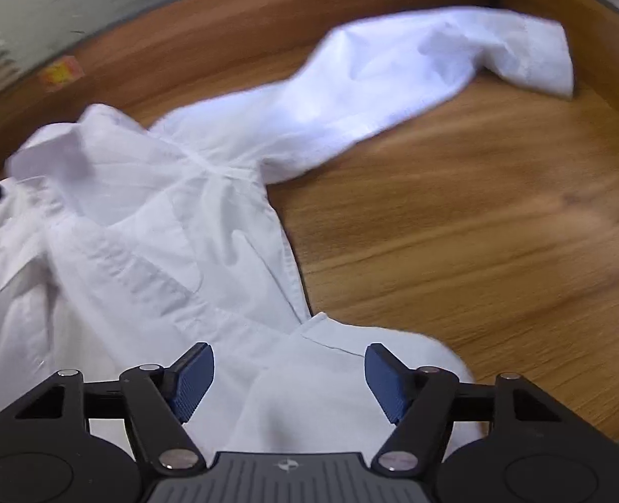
Q1. Please tell me the depth of the wooden bench @ (501, 236) as seen from the camera. I need it in cm.
A1. About 28.5cm

Q2. checking depth order, the point at (337, 27) or the point at (502, 139) nearer the camera?
A2. The point at (502, 139)

Q3. What distance is there between the point at (298, 185) and the point at (126, 85), in cm?
A3. About 31.7cm

Q4. Could you estimate how far the point at (298, 185) is from the camera, in cm?
A4. About 35.0cm

Q5. Tell me if the point at (106, 499) is farther away than the point at (286, 169).
A5. No

